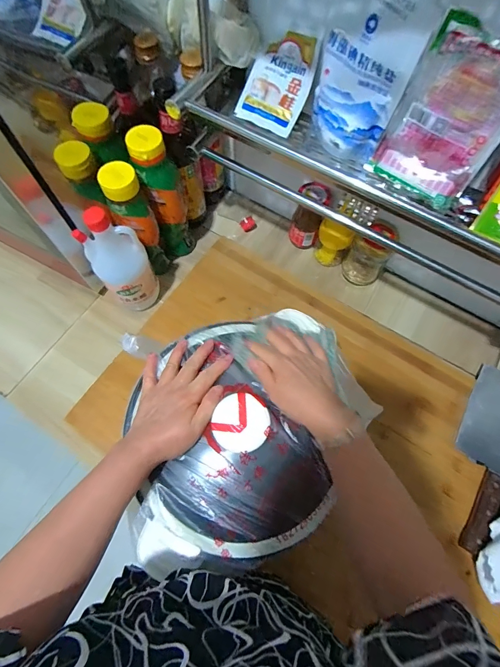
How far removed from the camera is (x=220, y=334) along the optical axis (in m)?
0.43

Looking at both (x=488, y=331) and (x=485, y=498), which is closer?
(x=485, y=498)

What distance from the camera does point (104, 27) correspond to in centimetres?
49.4

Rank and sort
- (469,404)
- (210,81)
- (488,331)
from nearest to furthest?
(210,81)
(469,404)
(488,331)

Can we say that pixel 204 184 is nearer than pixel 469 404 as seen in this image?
No

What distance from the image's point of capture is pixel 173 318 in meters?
0.59

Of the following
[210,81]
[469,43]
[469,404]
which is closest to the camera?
[469,43]

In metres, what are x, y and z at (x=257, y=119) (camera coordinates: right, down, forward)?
(0.011, -0.299, 0.465)

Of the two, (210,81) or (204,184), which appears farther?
(204,184)

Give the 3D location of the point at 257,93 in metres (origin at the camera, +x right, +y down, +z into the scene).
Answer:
(0.011, -0.336, 0.466)

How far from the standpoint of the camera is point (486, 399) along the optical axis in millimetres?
578

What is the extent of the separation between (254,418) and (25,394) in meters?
0.47

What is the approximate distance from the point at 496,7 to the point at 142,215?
1.557ft

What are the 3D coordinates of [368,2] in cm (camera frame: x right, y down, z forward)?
(11.8, -32.8, 33.0)

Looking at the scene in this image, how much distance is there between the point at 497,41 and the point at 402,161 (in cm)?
12.7

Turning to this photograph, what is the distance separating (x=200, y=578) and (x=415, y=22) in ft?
1.81

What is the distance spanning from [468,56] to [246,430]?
449 mm

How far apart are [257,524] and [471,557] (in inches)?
14.00

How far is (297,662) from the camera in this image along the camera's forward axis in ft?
0.68

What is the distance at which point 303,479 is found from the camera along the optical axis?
0.36 m

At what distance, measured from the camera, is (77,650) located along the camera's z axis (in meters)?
0.20

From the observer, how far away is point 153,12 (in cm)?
47.3

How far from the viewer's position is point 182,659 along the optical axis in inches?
8.77
